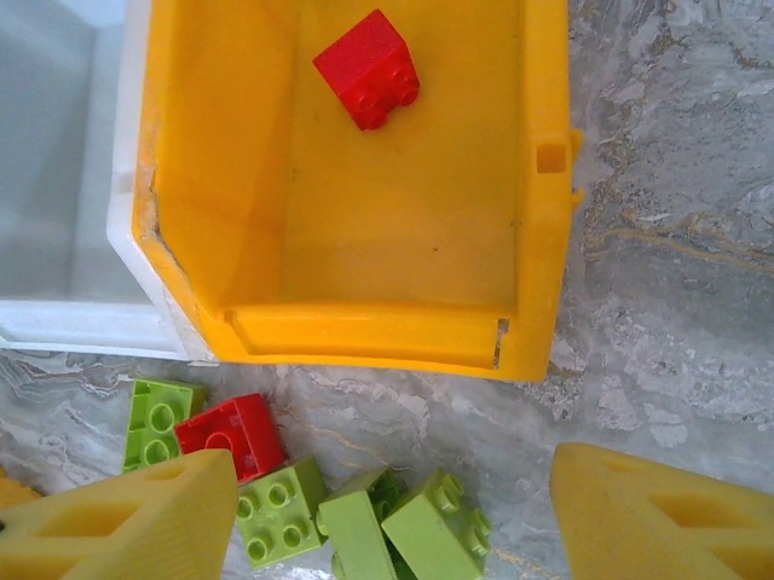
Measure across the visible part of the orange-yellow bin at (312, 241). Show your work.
Physical size ≈ 12.1 cm
Edge pixels: (139, 163), (573, 192)
Apparent size = √((573 - 139)² + (192 - 163)²) = 435 px
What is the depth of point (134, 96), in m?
0.142
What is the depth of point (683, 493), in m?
0.070
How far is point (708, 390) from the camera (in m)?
0.164
